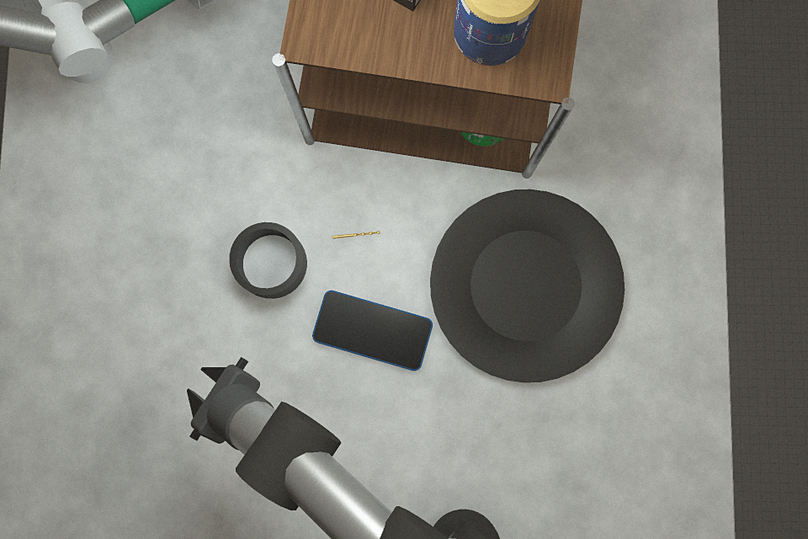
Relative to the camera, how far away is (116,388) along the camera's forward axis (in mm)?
1109

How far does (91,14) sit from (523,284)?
0.61 m

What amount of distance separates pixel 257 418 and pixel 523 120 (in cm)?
46.1

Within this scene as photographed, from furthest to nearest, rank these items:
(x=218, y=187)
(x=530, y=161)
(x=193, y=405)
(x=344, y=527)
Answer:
(x=218, y=187)
(x=530, y=161)
(x=193, y=405)
(x=344, y=527)

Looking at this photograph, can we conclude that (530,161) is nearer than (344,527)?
No

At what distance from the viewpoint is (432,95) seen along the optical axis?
1.01 meters

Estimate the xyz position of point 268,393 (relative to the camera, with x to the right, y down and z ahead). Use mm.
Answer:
(-175, 161, 1109)

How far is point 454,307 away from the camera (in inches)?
43.78

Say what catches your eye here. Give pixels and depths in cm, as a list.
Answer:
- plate [527,285]: 112.3 cm

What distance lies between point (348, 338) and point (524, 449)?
26.8cm

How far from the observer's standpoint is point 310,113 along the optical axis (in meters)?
1.16

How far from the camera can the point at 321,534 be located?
108.6 centimetres

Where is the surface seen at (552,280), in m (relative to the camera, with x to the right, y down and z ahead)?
(0.195, 0.015, 1.124)

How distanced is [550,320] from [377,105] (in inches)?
14.12

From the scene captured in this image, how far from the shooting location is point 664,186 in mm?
1145

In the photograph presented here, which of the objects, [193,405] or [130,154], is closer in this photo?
[193,405]

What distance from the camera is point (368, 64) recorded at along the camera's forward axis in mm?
863

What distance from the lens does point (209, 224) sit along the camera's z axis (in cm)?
113.7
